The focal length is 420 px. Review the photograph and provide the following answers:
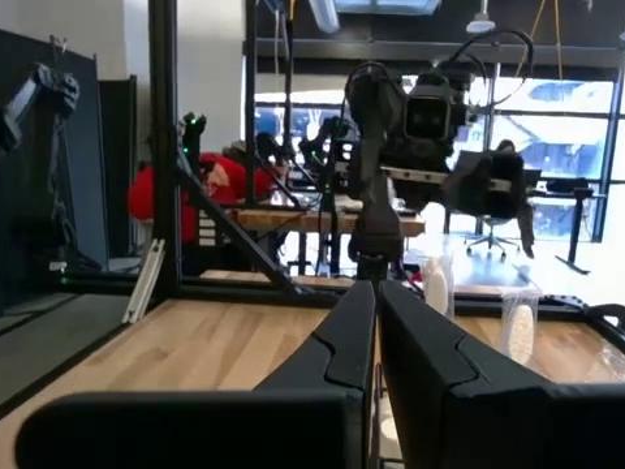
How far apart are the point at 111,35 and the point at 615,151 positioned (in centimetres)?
463.6

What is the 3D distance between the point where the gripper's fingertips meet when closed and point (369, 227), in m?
0.600

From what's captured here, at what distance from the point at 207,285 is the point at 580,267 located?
12.906 feet

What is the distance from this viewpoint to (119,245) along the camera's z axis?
370.1cm

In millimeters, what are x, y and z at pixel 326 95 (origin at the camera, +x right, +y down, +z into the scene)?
(144, -1399, 4256)

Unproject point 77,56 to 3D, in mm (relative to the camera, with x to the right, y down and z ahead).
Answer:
(-1768, -1343, 3287)

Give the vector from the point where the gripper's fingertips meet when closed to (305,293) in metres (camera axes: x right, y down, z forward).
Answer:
(-0.029, 0.084, 0.621)

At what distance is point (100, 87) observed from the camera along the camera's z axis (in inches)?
138.00

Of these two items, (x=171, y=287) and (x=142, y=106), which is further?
(x=142, y=106)

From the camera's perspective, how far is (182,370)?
51.8cm

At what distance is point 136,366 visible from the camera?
52.8 cm

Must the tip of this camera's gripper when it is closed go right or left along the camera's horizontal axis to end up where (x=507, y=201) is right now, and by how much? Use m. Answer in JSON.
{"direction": "right", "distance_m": 0.160}

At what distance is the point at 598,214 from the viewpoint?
4.047 meters

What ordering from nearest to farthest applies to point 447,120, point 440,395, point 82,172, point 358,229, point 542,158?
point 440,395 → point 447,120 → point 358,229 → point 82,172 → point 542,158

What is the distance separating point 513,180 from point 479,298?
0.413 metres

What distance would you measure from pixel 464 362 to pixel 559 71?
185.35 inches

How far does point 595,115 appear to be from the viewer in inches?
153.70

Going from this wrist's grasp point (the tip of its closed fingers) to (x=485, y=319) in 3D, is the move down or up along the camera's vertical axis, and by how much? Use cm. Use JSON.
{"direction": "down", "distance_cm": 12.2}

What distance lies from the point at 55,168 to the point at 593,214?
4.677m

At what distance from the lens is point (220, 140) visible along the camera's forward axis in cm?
367.7

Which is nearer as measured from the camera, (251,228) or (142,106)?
(251,228)

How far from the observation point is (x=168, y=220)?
73.6 cm

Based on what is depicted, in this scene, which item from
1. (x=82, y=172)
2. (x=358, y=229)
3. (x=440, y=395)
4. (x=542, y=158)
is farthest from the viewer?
(x=542, y=158)

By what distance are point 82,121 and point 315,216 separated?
8.312 feet

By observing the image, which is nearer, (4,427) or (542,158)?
(4,427)

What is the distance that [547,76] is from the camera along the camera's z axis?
3940 millimetres

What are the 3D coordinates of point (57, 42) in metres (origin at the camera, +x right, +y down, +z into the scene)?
(-1.803, -1.366, 3.101)
